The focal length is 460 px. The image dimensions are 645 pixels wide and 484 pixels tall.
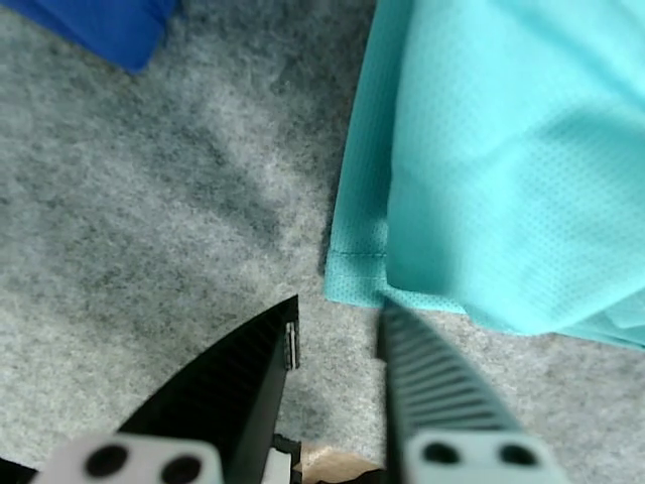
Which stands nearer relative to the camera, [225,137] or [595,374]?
[225,137]

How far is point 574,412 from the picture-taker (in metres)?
0.17

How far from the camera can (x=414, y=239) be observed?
0.375ft

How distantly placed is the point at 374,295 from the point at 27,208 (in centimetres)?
10.0

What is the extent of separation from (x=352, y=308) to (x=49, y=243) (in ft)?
0.30

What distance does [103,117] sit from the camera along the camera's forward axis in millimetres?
110

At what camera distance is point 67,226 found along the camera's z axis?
0.421 feet

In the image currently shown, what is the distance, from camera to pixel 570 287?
0.12 m

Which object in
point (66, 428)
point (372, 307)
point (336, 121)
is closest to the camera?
point (336, 121)

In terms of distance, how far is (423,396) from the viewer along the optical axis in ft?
0.29

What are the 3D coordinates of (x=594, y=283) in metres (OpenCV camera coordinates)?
(0.075, 0.012, 0.123)

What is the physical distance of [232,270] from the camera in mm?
136

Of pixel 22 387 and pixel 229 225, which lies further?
pixel 22 387

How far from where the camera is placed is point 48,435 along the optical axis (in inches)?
7.54

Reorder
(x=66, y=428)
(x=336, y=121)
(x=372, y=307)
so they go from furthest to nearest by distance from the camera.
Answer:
(x=66, y=428) → (x=372, y=307) → (x=336, y=121)

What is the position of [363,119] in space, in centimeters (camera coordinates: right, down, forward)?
(1.1, -2.8, 10.7)

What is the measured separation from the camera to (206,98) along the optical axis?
0.11 metres

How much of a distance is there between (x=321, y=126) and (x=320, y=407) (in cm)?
11.1

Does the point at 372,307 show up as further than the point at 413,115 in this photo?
Yes

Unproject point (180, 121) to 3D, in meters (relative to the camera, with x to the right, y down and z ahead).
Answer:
(-0.032, -0.028, 0.110)

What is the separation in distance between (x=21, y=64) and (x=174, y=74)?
34 mm

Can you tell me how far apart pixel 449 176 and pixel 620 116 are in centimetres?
4.1

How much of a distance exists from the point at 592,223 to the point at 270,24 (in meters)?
0.09
